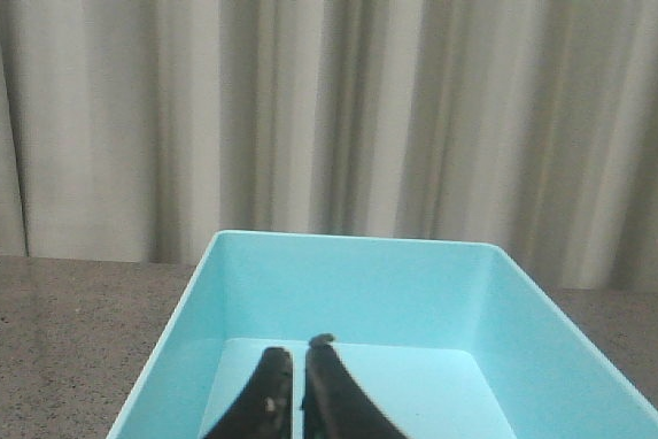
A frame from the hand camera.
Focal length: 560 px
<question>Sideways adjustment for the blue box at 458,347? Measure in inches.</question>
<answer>right: 5.8 inches</answer>
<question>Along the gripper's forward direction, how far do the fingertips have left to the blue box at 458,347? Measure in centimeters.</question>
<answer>roughly 34.1 centimeters</answer>
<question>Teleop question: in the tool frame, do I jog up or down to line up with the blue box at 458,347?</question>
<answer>down</answer>
